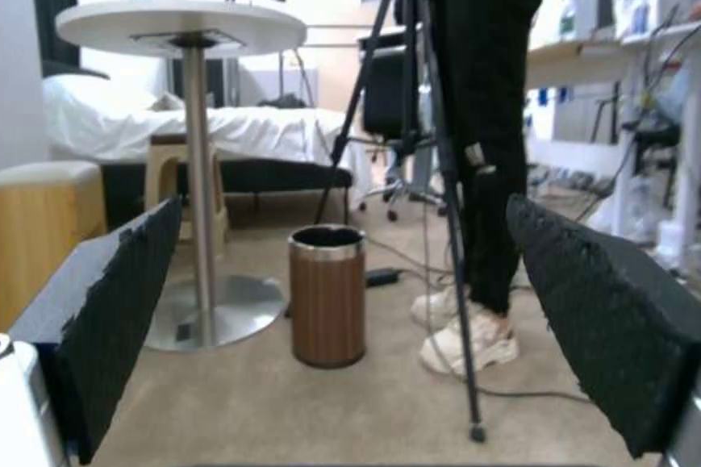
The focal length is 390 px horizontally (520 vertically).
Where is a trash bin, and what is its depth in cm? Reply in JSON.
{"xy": [326, 252], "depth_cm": 100.6}
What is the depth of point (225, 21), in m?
1.07
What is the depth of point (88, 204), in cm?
114.4
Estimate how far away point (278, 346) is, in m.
1.16
